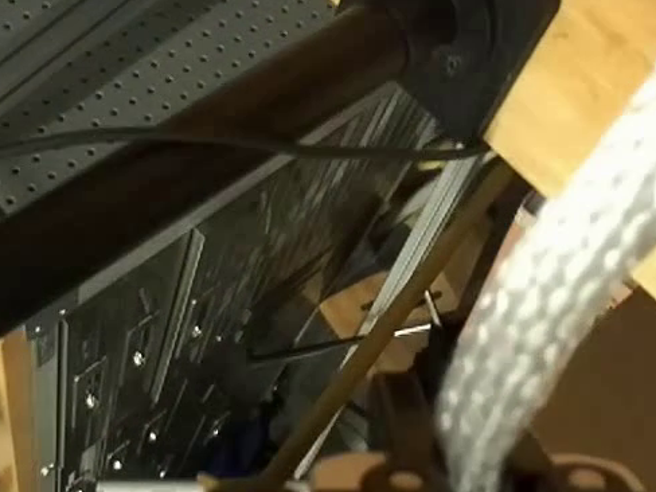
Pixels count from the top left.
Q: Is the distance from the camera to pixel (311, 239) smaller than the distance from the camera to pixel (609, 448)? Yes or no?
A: No.
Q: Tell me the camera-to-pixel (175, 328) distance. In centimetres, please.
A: 132 cm.
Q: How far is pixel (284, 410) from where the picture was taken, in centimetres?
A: 258 cm.
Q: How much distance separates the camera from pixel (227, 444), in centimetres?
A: 253 cm.
